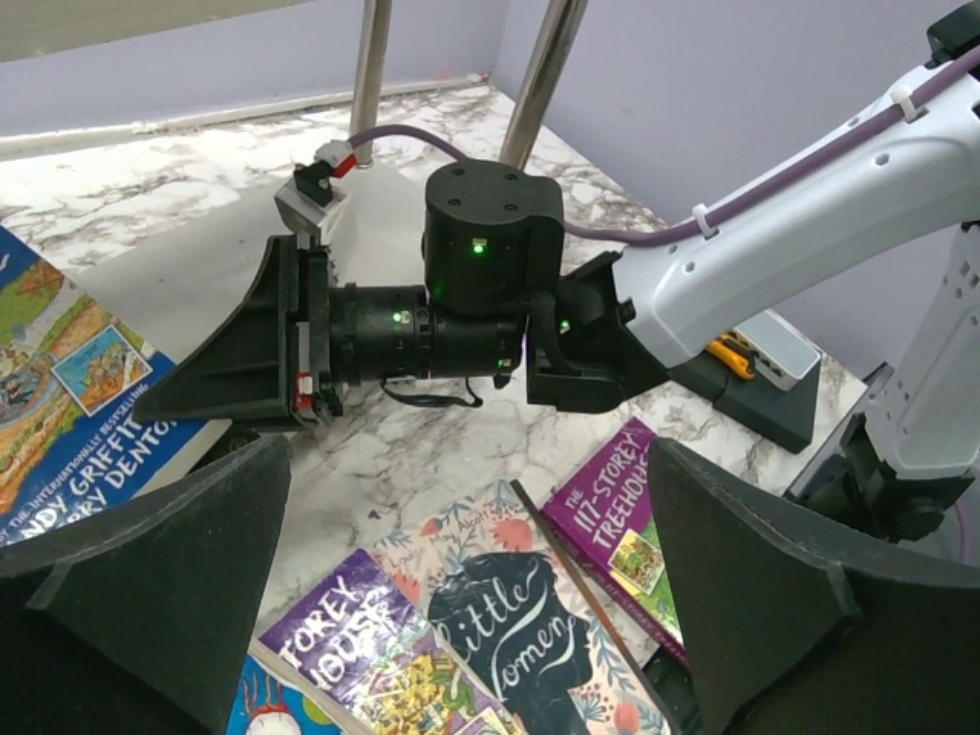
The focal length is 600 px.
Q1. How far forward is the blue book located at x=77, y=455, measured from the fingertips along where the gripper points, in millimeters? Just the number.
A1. 80

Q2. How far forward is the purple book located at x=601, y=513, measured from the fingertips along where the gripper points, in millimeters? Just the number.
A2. 141

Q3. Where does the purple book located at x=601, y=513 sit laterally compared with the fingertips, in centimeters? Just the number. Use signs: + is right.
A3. +9.1

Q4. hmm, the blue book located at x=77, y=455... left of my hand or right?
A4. left

